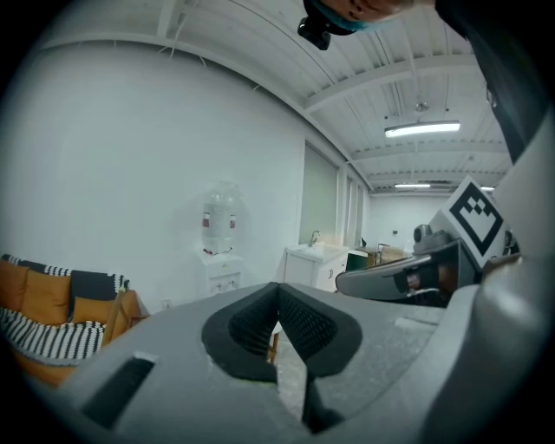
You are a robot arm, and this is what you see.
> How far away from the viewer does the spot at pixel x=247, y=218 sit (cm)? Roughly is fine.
128 cm
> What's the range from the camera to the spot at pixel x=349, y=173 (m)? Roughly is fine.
3.22 m
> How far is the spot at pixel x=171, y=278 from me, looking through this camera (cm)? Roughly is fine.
84 cm
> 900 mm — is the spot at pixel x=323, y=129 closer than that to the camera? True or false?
false
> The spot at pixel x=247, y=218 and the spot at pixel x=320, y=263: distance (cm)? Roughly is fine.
90 cm
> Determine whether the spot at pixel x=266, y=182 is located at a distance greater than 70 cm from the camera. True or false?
true
